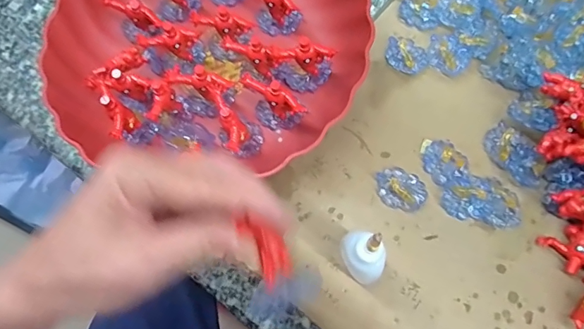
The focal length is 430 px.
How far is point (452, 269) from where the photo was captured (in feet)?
1.002

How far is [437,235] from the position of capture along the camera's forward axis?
1.027 feet

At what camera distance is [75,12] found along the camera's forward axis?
351 mm

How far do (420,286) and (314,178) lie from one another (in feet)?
0.354

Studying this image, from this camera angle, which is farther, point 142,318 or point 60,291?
point 142,318

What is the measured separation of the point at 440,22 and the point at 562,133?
0.135 meters

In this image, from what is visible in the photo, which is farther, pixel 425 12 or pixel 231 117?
pixel 425 12

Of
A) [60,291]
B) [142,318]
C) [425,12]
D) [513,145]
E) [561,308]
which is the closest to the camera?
[60,291]

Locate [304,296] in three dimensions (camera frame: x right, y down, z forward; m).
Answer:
(0.009, 0.093, 0.305)

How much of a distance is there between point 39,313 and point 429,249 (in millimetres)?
243

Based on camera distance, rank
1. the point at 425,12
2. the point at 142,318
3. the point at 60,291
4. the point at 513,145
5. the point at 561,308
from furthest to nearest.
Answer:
the point at 142,318, the point at 425,12, the point at 513,145, the point at 561,308, the point at 60,291

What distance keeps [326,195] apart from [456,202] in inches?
3.75

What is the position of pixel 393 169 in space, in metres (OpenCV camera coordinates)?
(0.079, 0.004, 0.332)

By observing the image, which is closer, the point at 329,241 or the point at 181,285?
the point at 329,241

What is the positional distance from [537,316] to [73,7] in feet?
1.377

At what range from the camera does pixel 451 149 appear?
33.1 centimetres

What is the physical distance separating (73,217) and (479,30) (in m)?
0.329

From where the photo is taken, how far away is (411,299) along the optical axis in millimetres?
301

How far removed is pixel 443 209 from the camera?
1.054ft

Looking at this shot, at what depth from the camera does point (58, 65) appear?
13.12 inches

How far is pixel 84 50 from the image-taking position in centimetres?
35.7

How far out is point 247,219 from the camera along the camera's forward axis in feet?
0.597

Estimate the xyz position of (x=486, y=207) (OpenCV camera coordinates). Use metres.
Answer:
(0.142, 0.032, 0.315)
